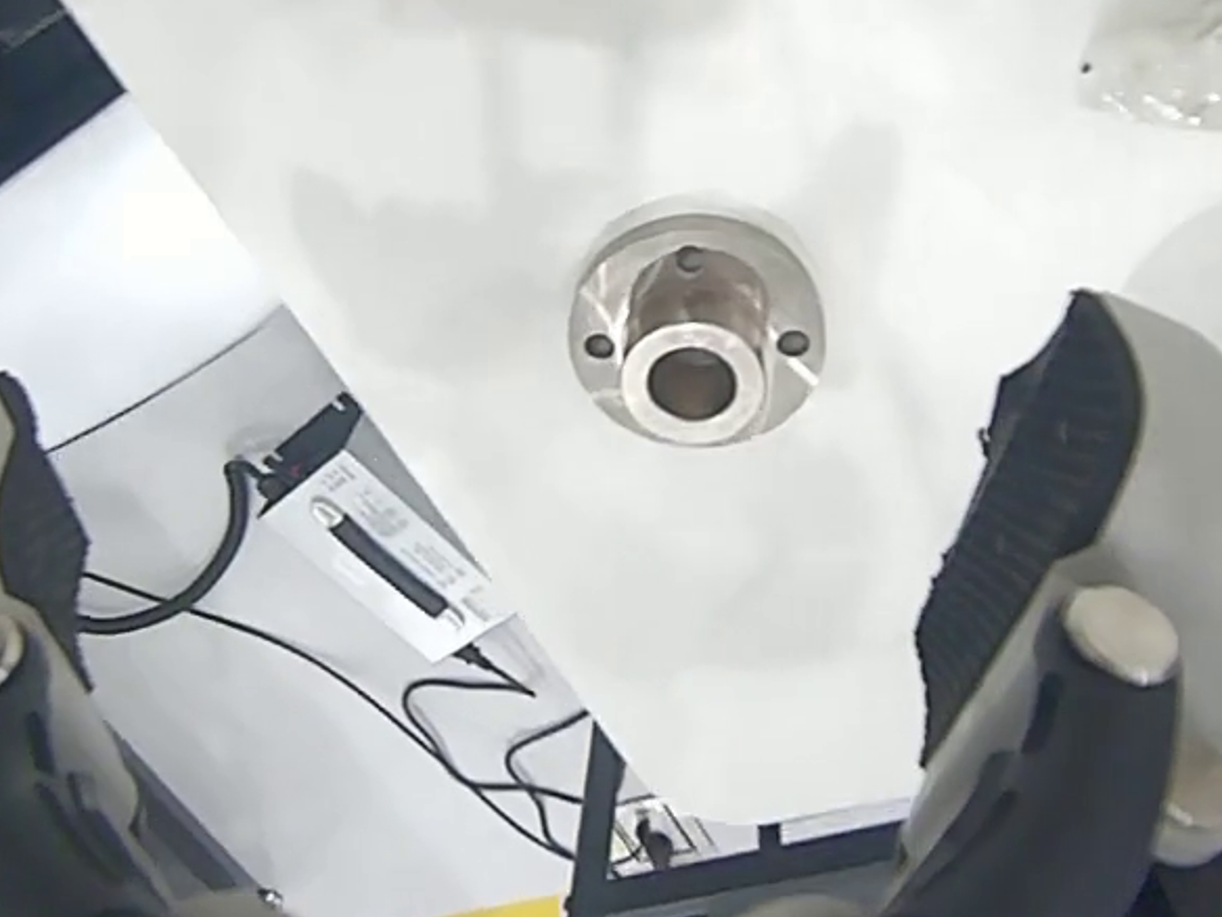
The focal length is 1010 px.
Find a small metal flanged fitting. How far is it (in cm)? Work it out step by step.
Location: (699, 325)
Edge pixels: (570, 328), (823, 328)
Size in the image = 823 − 570 = 253 px
Actual size ≈ 5.6 cm
Distance from the camera = focal length × actual size ÷ size in the image = 1010 × 5.6 ÷ 253 = 22.4 cm
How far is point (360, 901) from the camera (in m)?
1.351
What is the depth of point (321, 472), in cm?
93.8
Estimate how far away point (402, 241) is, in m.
0.229
